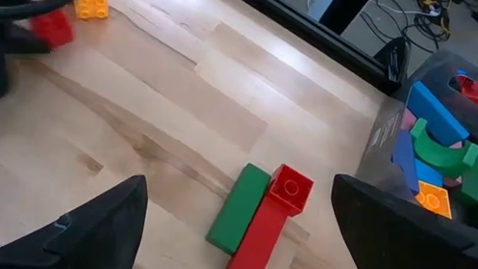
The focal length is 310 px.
Q1. If the robot pushed the blue block @ column 446, row 130 sideways toward the green bar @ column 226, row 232, would it push to the left or right, as seen by the camera?
[1] left
[2] right
A1. [1]

Q2. Sweeping your gaze from the left side of the picture, which of the small red cube @ column 290, row 186 or the red studded block @ column 51, row 27 would you notice earlier?
[1] the small red cube
[2] the red studded block
A2. [2]

Q3. With left and right reversed by mistake, which of the blue block @ column 446, row 130 or the small red cube @ column 290, row 186 would be picked as 'the one on the left'?
[1] the small red cube
[2] the blue block
A3. [2]

Q4. In a mirrored copy of this image, which would be further right, the green bar or the red studded block @ column 51, row 27?
[1] the red studded block
[2] the green bar
A4. [1]

